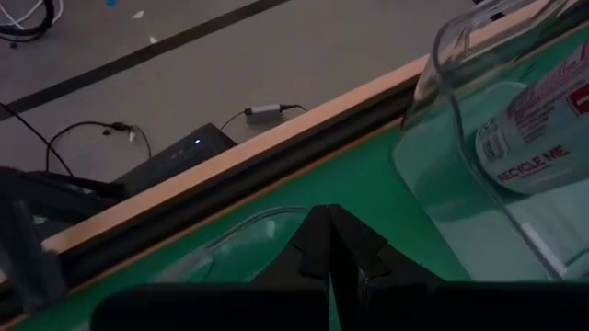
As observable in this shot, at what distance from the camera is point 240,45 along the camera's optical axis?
108.4 centimetres

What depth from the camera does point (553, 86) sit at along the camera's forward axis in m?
0.157

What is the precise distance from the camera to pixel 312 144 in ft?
0.692

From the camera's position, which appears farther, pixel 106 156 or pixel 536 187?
pixel 106 156

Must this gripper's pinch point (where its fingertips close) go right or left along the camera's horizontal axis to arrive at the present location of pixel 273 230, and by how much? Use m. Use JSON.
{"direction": "left", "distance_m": 0.026}

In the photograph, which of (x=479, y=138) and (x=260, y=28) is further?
(x=260, y=28)

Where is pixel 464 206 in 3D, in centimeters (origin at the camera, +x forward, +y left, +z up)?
(20.8, -11.8, -2.7)

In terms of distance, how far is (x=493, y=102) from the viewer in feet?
0.773

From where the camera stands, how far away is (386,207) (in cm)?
20.9

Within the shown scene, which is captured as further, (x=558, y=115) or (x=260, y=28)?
(x=260, y=28)

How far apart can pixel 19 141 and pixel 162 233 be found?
1110 mm

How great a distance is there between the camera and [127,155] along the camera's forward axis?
3.031ft

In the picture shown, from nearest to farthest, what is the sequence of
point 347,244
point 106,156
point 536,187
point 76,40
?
point 347,244 → point 536,187 → point 106,156 → point 76,40

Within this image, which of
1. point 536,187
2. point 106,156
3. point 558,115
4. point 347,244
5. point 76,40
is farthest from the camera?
point 76,40

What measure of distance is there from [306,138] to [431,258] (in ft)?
0.383

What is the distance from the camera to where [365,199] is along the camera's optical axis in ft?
0.692

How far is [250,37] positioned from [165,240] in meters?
1.044

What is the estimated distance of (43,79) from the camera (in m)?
1.027

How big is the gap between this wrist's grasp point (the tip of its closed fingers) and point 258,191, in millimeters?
109

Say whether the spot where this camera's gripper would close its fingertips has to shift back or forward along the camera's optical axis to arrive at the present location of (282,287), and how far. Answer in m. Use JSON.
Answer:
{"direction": "back", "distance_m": 0.075}

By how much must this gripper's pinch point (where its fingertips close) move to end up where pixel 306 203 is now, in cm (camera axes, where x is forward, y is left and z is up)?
(10.0, 0.3, -0.6)

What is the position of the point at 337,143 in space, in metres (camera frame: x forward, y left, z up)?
(0.215, -0.029, 0.018)

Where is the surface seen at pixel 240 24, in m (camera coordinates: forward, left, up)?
(1.117, 0.211, 0.543)

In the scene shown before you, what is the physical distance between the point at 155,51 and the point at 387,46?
2.749 feet

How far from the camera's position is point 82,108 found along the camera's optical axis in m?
1.007

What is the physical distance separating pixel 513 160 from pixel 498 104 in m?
0.061

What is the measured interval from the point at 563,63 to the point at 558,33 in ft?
0.461
